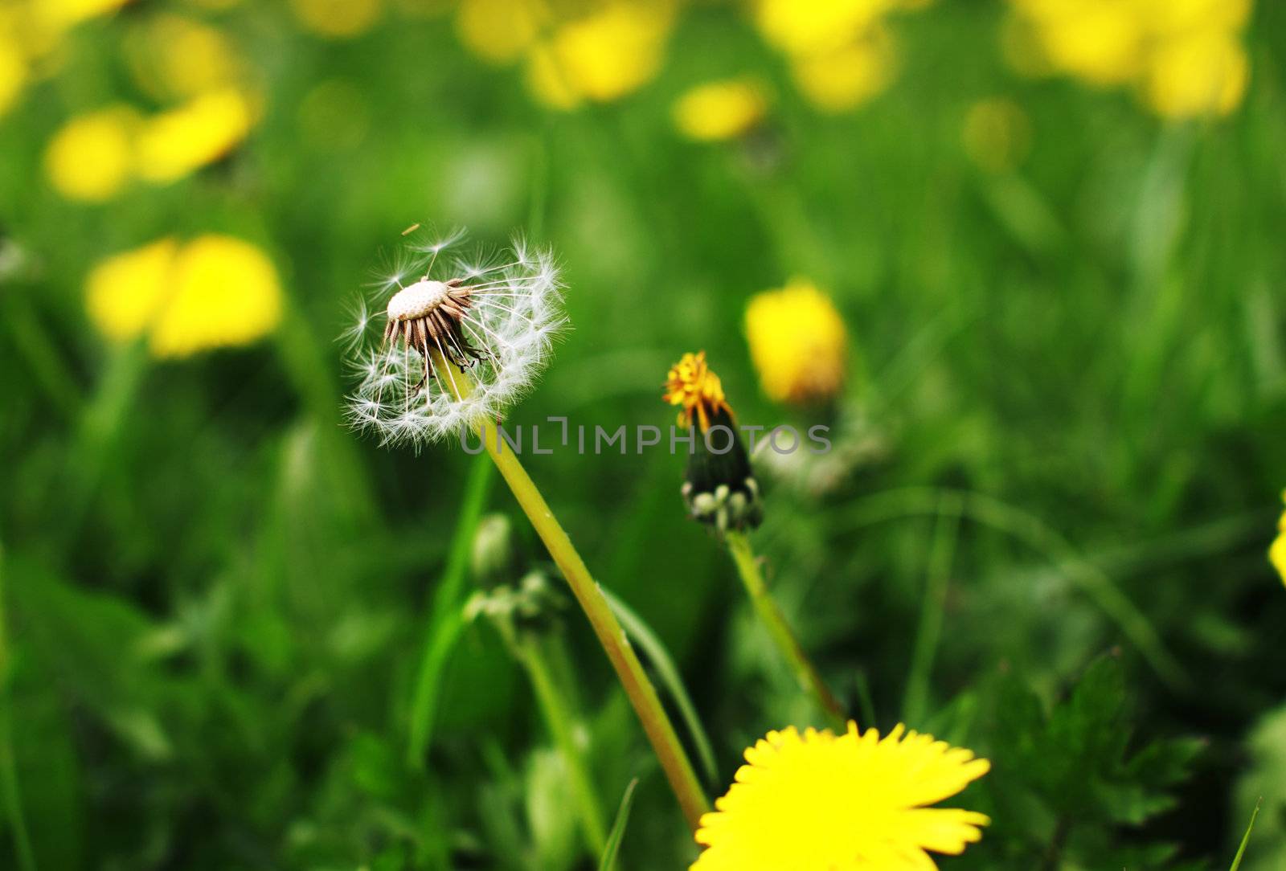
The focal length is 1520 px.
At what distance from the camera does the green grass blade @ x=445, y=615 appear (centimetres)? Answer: Approx. 27.9 centimetres
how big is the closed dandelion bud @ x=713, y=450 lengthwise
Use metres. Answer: Approx. 0.027 metres
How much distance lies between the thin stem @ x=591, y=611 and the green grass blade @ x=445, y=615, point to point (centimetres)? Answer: Approx. 6.6 centimetres
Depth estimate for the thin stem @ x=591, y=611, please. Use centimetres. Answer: Approx. 22.1 centimetres
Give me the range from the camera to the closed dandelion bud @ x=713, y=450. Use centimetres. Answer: Approx. 23.1 centimetres
